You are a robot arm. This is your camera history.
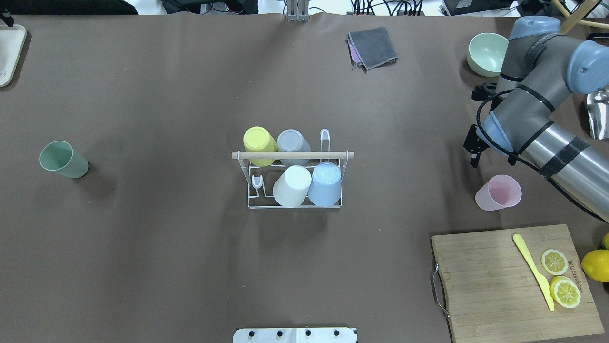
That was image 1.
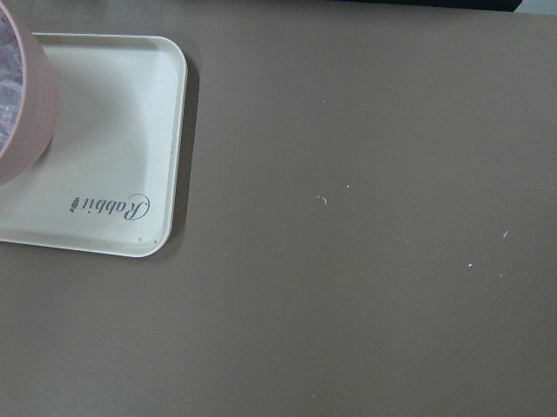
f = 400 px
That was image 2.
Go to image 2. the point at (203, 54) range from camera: 416 mm.
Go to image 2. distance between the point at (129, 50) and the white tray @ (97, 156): 115 mm.
